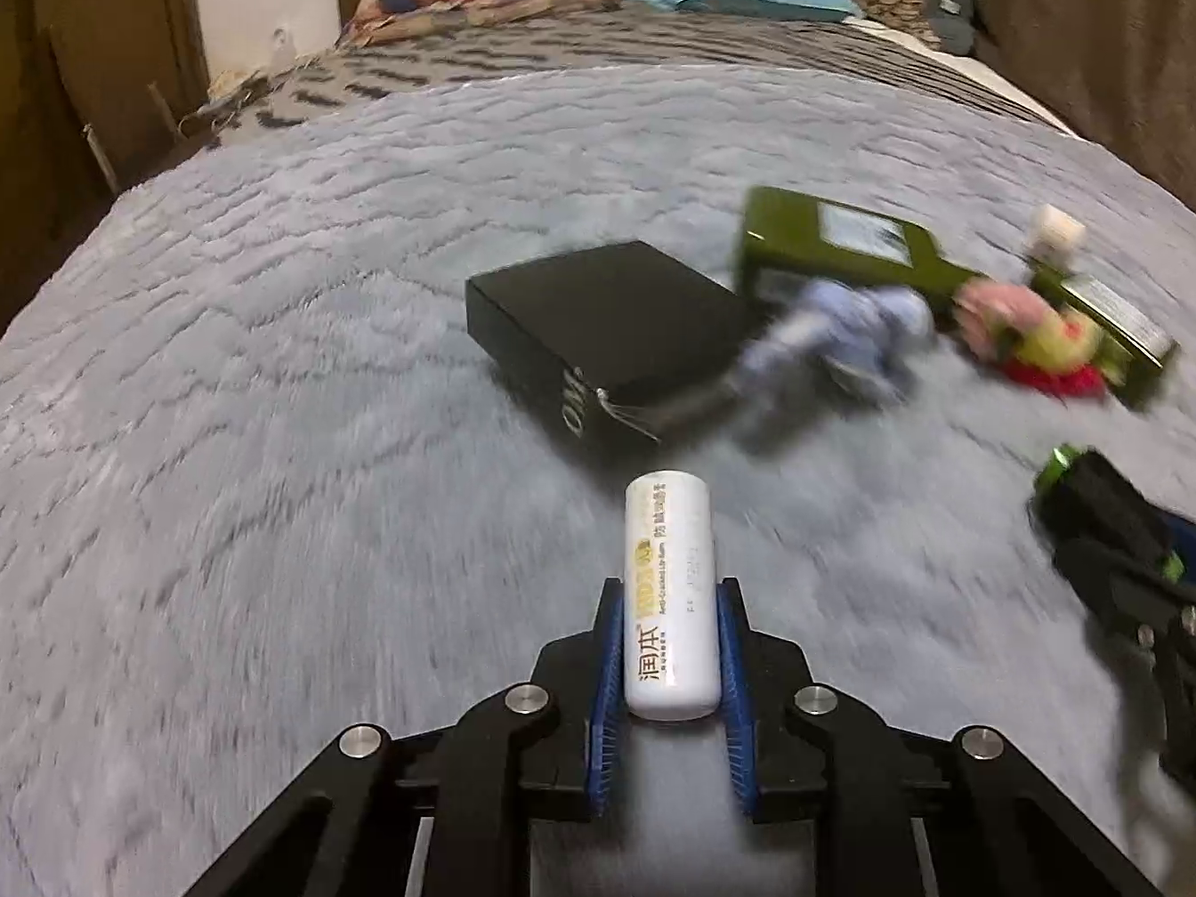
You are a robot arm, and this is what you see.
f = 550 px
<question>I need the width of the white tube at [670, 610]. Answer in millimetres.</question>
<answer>~18 mm</answer>
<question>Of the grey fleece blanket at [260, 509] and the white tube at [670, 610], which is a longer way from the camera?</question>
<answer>The grey fleece blanket</answer>
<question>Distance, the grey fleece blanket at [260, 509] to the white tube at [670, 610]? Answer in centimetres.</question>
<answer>~12.5 cm</answer>
